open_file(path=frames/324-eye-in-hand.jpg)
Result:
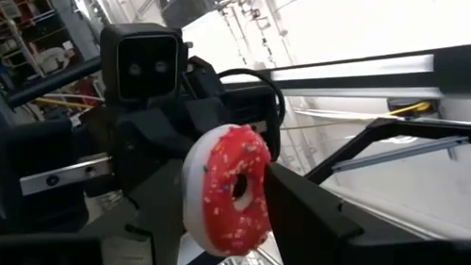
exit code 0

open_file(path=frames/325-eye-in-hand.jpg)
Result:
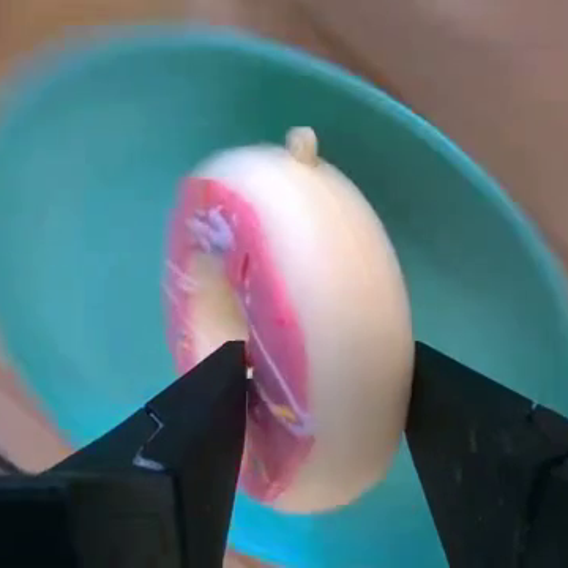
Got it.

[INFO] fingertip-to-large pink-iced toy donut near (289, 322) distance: 1.0 in.
